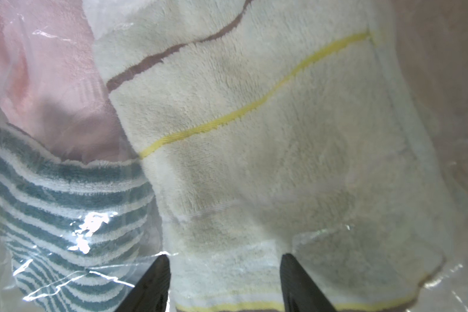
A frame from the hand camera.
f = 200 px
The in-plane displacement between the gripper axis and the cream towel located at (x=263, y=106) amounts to 2.1 cm to the right and 6.0 cm up.
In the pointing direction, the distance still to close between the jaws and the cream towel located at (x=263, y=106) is 4.5 cm.
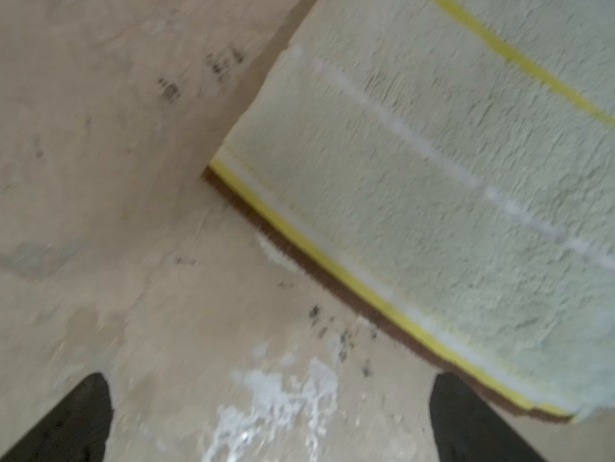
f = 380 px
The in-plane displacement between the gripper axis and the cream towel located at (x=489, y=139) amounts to 8.7 cm to the right and 3.4 cm up.
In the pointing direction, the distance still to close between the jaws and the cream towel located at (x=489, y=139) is 7.9 cm.
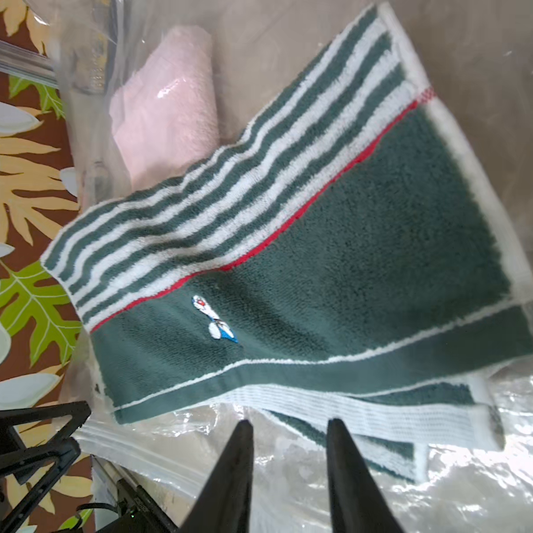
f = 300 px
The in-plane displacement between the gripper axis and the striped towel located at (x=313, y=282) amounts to 1.2 cm to the right and 1.7 cm up.
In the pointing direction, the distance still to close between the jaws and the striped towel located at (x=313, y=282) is 6.3 cm.
